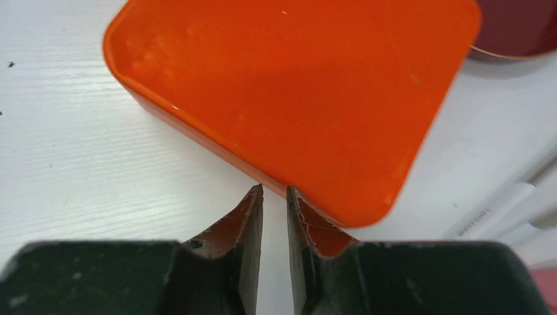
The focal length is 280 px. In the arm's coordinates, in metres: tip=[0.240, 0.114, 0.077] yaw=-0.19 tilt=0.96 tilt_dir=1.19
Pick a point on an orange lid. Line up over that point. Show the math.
Orange lid: at (306, 82)
Going straight down, the gripper lands at: (270, 189)
Gap right in the picture ≈ 0.021 m
Gap up in the picture ≈ 0.061 m
Picture right, in the arm's axes = (cos(yaw), sin(yaw)) = (cos(-0.19), sin(-0.19)) = (0.982, -0.189)
Picture up, in the arm's axes = (-sin(yaw), cos(yaw)) = (0.189, 0.982)
Move = gap right × picture right + gap up × picture up = 0.021 × (0.982, -0.189) + 0.061 × (0.189, 0.982) = (0.032, 0.056) m
Goal = tip + move = (0.240, 0.114) + (0.032, 0.056) = (0.272, 0.170) m
Length of the move = √(0.032² + 0.056²) = 0.064 m
Lined up before moving (within 0.02 m)? 0.064 ≥ 0.02, so no
